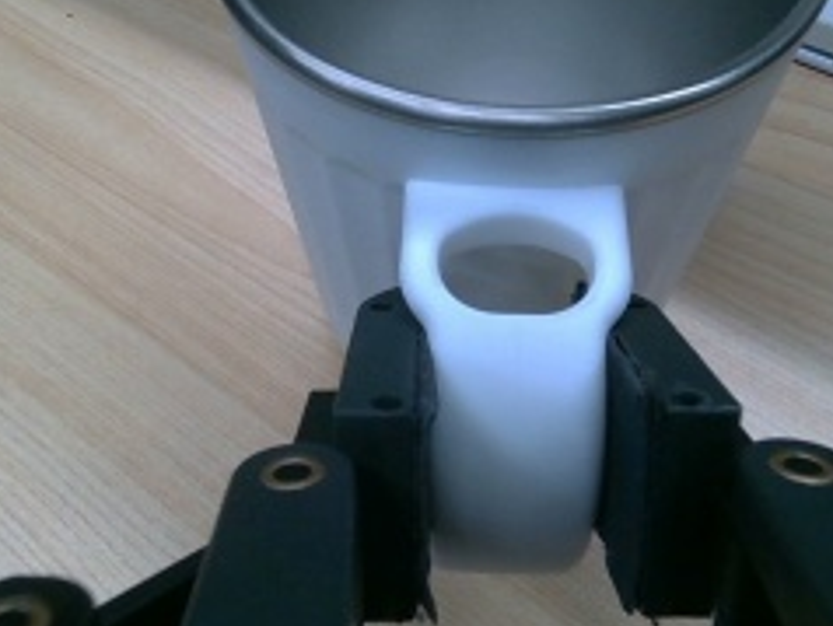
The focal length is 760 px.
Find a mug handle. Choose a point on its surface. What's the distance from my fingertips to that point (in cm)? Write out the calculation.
Where the fingertips would meet: at (496, 334), depth ≈ 11.2 cm
Mug handle: at (516, 361), depth ≈ 7.9 cm
Ahead = object depth - fingertip depth = 7.9 - 11.2 = -3.3 cm
Right of the fingertips ≈ -0.1 cm
Down from the fingertips ≈ 0.1 cm
Total distance = √(ahead² + right² + down²) = √((-3.3)² + (-0.1)² + 0.1²) = 3.3 cm
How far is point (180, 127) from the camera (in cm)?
22.1
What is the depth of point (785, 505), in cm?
6.3
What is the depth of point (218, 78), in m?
0.232
